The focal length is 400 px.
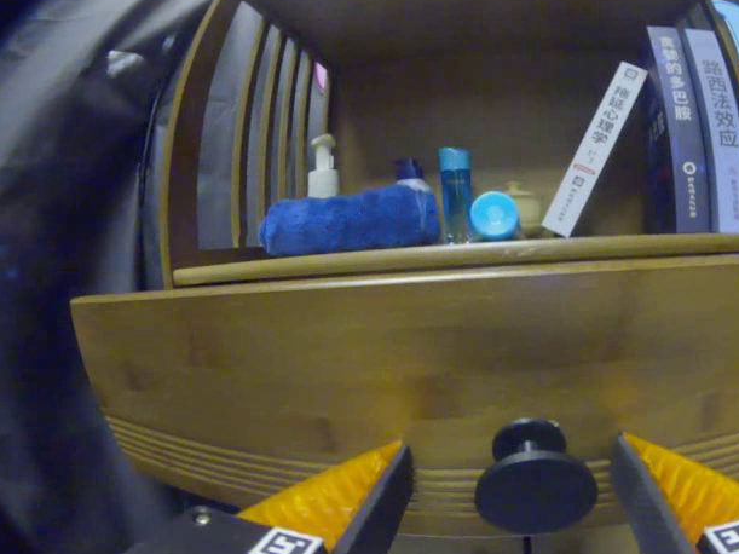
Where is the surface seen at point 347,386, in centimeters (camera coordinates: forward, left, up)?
(16.1, 1.1, -5.1)

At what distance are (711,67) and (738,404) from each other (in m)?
0.364

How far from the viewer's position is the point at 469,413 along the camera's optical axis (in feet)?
0.481

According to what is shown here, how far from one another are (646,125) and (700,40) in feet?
0.553

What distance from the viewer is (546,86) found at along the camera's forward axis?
52.0 cm

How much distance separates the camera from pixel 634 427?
0.127 meters

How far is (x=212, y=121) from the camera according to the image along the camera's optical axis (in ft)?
2.242

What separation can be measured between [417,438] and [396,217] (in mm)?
260

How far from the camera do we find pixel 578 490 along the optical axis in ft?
0.348

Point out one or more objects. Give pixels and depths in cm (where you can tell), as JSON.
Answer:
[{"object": "countertop", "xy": [502, 255], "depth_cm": 22.8}, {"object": "closed wooden drawer", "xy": [502, 353]}, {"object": "rolled blue towel", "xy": [346, 219], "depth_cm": 36.3}, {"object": "drawer knob", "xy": [535, 478]}]

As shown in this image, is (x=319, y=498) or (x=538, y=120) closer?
(x=319, y=498)

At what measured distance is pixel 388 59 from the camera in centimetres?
58.6

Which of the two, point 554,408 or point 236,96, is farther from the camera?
point 236,96

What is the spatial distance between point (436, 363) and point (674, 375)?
0.324ft

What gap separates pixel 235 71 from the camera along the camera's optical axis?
0.682 metres

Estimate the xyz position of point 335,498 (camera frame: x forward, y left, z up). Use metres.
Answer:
(0.108, 0.017, -0.078)

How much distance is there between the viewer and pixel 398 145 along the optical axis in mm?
597
